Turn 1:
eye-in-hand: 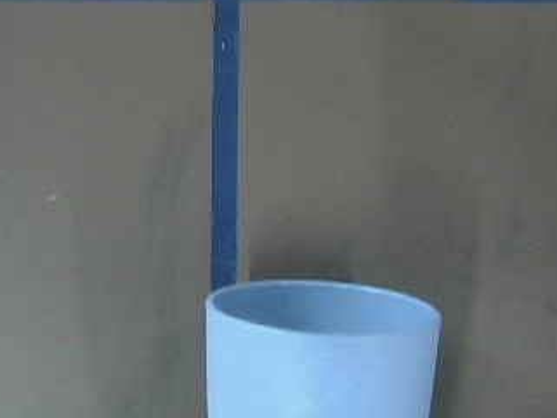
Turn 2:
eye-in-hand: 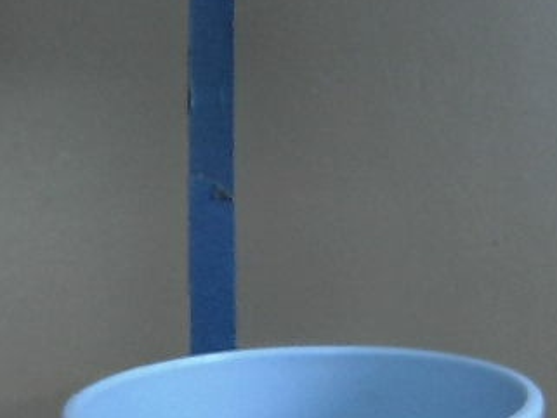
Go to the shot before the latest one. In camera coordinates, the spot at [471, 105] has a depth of 0.308 m.
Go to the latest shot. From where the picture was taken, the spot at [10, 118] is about 0.174 m away.
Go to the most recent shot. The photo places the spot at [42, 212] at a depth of 0.174 m.
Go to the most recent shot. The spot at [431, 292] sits 0.186 m from the camera.
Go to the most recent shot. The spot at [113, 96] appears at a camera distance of 0.178 m.
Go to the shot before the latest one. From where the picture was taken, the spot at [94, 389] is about 0.302 m away.
